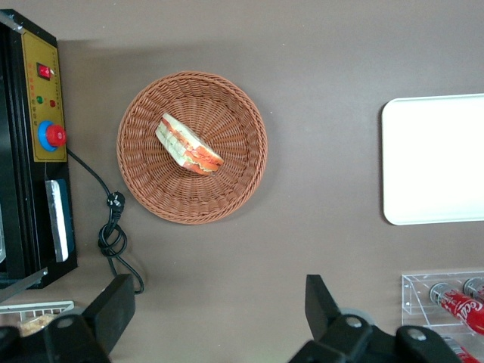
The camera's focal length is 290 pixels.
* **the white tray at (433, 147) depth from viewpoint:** 0.615 m
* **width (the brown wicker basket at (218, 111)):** 0.290 m
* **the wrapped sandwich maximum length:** 0.142 m
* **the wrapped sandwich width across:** 0.056 m
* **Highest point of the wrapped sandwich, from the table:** 0.131 m
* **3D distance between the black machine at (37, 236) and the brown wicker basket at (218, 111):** 0.400 m
